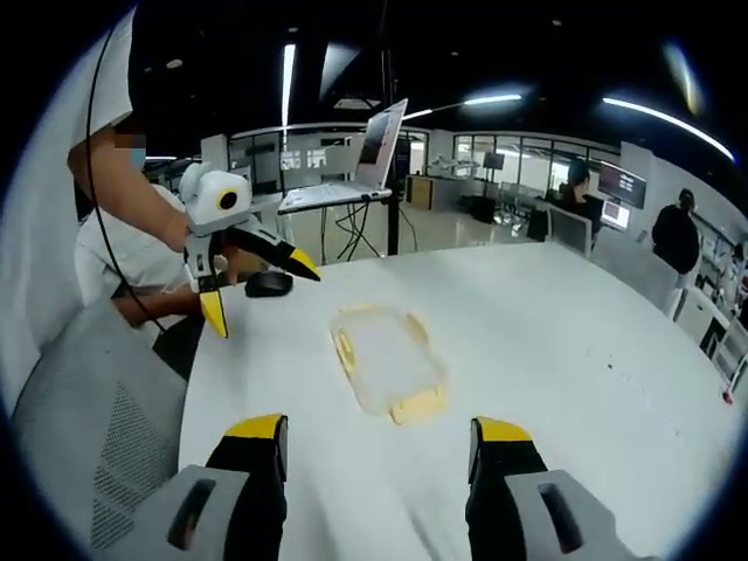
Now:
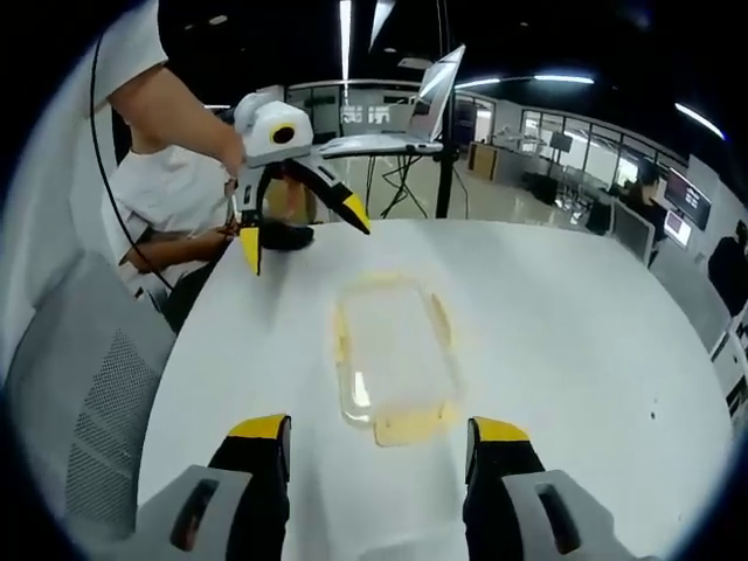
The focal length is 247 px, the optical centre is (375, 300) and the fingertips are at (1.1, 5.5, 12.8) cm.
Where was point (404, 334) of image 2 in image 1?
[392, 345]
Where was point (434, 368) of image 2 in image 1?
[421, 365]
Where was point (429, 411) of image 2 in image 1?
[428, 392]
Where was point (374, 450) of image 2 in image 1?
[393, 427]
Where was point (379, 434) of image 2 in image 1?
[395, 415]
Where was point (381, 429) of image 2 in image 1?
[397, 411]
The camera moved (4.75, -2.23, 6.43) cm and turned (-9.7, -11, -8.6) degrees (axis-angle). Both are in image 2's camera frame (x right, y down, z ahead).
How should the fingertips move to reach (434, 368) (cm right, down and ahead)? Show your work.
Match in image 1: (421, 365)
Lens distortion: small
Corrected for the turn = (421, 365) rotated by (9.7, 11, 8.6) degrees = (462, 334)
Shift in y = 334 - 368 = -34 px
Pixels from centre = 334 - 300 = 34 px
Depth = (focal length * move down - pixels from centre * move ahead) / shift = (247 * (-2.23) - 34 * 6.43) / (-34) = (-550.81 - 218.62) / (-34) = -769.43 / (-34) = 22.6 cm
Right of the camera: about 5.6 cm
Down from the camera: about 6.6 cm
Offset = (right, down, depth) - fingertips = (5.6, 6.6, 22.6) - (1.1, 5.5, 12.8) = (4.5, 1.1, 9.8) cm
Between the fingers? no
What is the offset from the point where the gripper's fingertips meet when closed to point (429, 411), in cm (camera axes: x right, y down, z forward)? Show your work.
Match in image 1: (428, 392)
Lens distortion: small
Corrected for the turn = (428, 392) rotated by (9.7, 11, 8.6) degrees = (464, 361)
Shift in y = 361 - 411 = -50 px
Pixels from centre = 361 - 300 = 61 px
Depth = (focal length * move down - pixels from centre * move ahead) / shift = (247 * (-2.23) - 61 * 6.43) / (-50) = (-550.81 - 392.23) / (-50) = -943.04 / (-50) = 18.9 cm
Right of the camera: about 4.5 cm
Down from the camera: about 9.3 cm
Offset = (right, down, depth) - fingertips = (4.5, 9.3, 18.9) - (1.1, 5.5, 12.8) = (3.4, 3.8, 6.1) cm
Between the fingers? no
